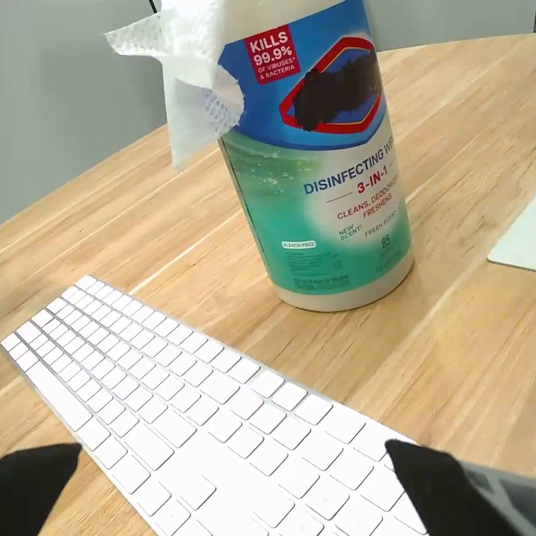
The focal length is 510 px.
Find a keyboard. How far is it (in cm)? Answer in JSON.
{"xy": [268, 485], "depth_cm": 25.3}
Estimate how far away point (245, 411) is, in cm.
29.6
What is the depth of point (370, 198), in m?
0.303
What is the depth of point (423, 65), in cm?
73.7
